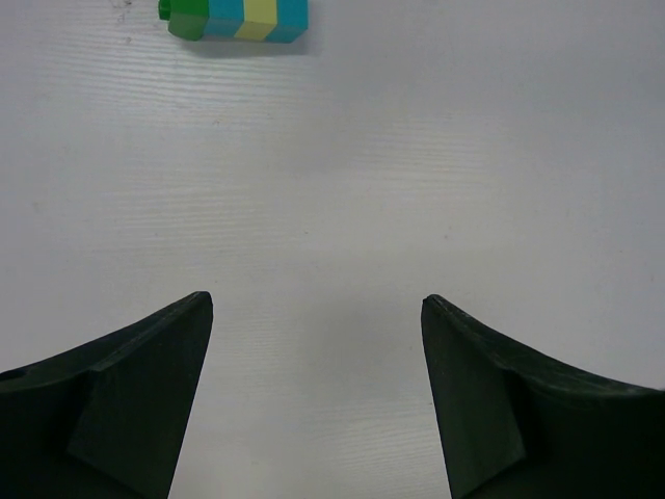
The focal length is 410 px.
* **point (x=486, y=374) z-depth:** 88 mm
* **point (x=212, y=113) camera depth:** 266 mm
* **point (x=396, y=117) depth estimate:** 285 mm
* **farthest of point (x=181, y=391) and point (x=430, y=167):** point (x=430, y=167)
* **depth reading for point (x=175, y=97):** 261 mm
